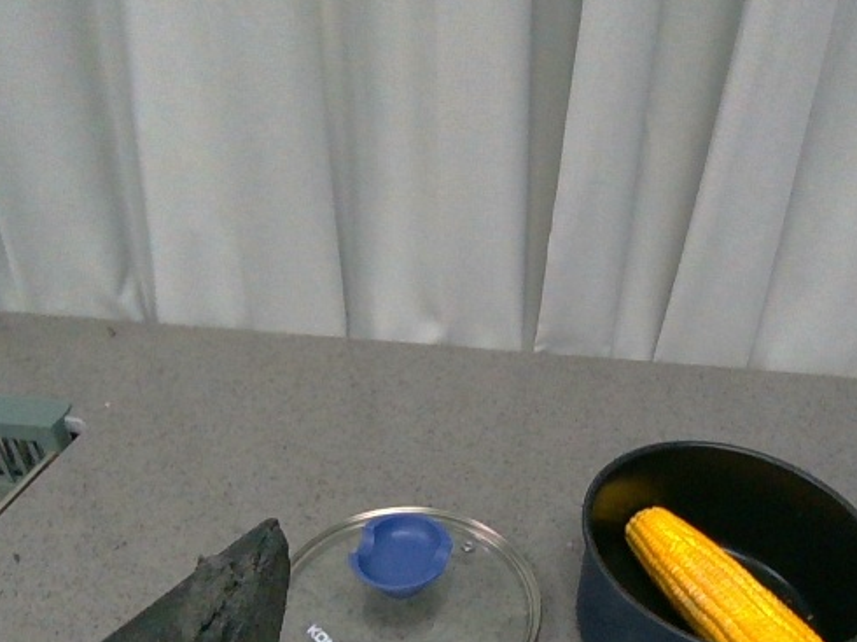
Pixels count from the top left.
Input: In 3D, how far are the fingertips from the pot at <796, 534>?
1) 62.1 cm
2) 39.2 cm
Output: 2) 39.2 cm
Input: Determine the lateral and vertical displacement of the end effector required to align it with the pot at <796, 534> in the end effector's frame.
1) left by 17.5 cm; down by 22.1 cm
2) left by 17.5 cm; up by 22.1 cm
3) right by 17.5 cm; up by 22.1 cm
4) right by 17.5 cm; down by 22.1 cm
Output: 4) right by 17.5 cm; down by 22.1 cm
